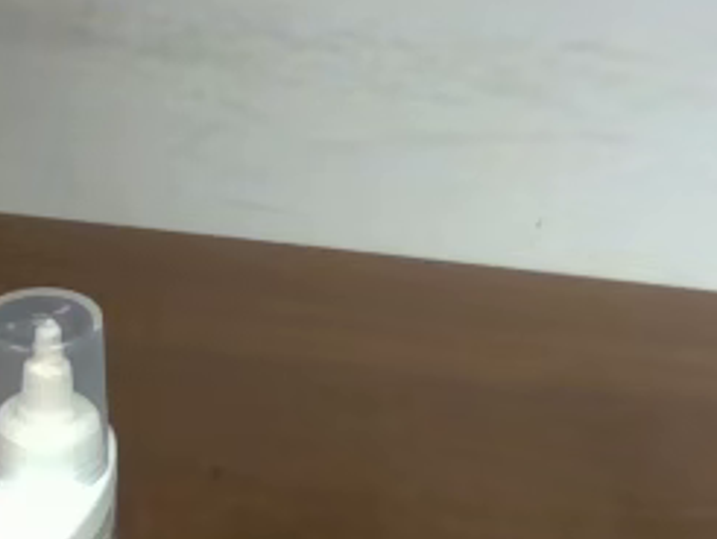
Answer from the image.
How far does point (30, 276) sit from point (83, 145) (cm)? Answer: 10.9cm
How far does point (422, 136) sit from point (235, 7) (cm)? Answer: 13.9cm
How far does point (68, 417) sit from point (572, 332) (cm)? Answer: 40.5cm
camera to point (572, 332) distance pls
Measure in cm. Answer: 57.3cm
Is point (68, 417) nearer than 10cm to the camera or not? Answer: no
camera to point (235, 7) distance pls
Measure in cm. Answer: 57.8cm
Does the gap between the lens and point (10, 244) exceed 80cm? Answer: no
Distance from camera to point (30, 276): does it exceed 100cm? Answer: no
